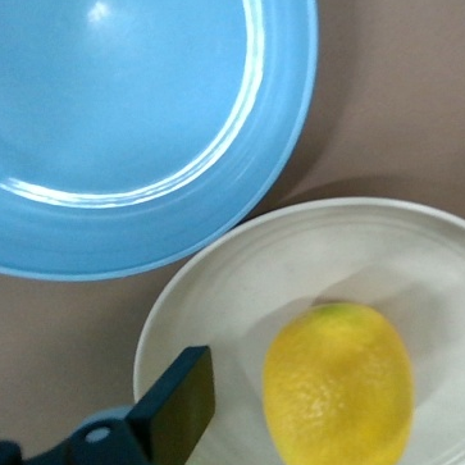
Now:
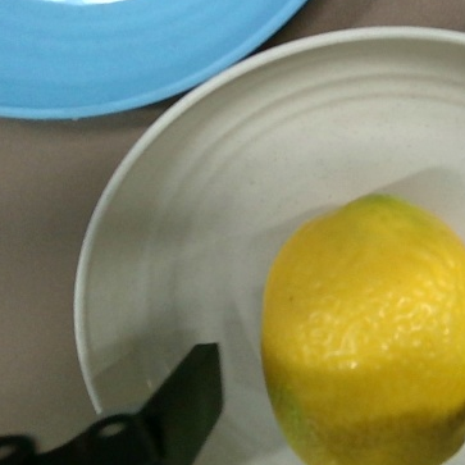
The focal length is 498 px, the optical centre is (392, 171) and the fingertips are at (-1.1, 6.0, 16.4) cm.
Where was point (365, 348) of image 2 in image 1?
[327, 412]
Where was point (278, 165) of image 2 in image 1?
[262, 276]
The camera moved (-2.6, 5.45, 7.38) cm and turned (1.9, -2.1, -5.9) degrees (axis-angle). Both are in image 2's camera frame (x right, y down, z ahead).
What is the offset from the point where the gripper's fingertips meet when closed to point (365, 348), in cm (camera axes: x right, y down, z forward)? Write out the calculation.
In image 1: (327, 412)
Lens distortion: small
With the camera's turn undone = (327, 412) rotated by (-1.9, 2.1, 5.9) degrees = (319, 424)
Parallax in y = 424 - 348 = 76 px
Pixels from centre = 424 - 171 = 253 px
Depth = (focal length * move down - pixels from centre * move ahead) / parallax = (498 * 5.45 - 253 * 7.38) / 76 = (2714.1 - 1867.14) / 76 = 846.96 / 76 = 11.1 cm
Right of the camera = (x - centre x) * depth / focal length = (365 - 392) * 11.1 / 498 = -0.6 cm
Down from the camera = (y - centre y) * depth / focal length = (348 - 171) * 11.1 / 498 = 3.9 cm
From the fingertips = (right, down, depth) - fingertips = (-0.6, 3.9, 11.1) - (-1.1, 6.0, 16.4) = (0.5, -2.1, -5.3) cm
Between the fingers? no
